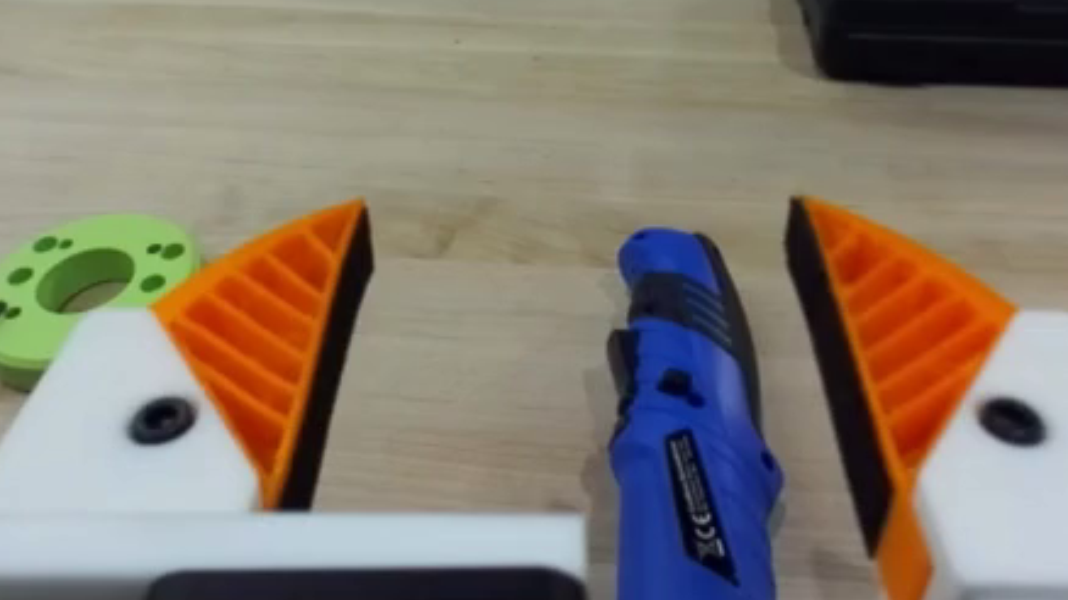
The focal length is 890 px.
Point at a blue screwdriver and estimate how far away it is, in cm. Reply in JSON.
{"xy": [691, 418], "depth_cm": 29.2}
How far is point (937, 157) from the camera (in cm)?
46.3
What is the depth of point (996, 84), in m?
0.513
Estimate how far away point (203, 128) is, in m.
0.488
